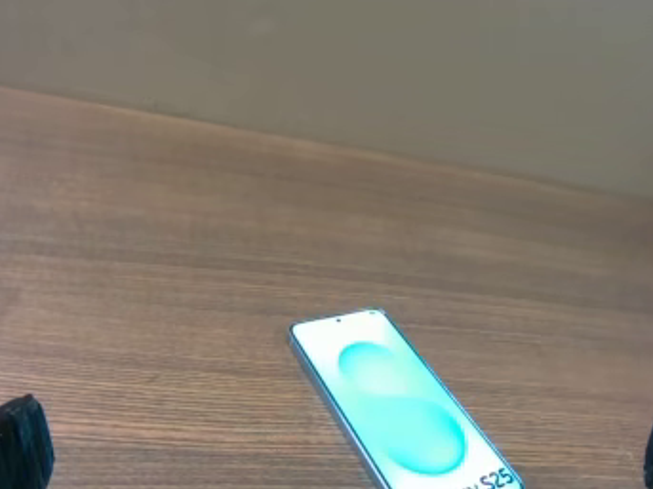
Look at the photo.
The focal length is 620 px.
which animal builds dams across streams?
the beaver
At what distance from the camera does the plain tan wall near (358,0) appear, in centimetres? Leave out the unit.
55.6
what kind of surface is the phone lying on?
it's lying on a brown surface with a wood grain look.
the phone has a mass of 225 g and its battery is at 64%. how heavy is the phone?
the phone's mass is 225 g.
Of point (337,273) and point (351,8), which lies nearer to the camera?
point (337,273)
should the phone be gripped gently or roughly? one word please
gently
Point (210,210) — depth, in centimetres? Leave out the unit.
47.7
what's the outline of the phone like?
a rectangle with slightly rounded corners
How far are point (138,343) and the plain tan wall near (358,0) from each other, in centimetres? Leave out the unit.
37.2
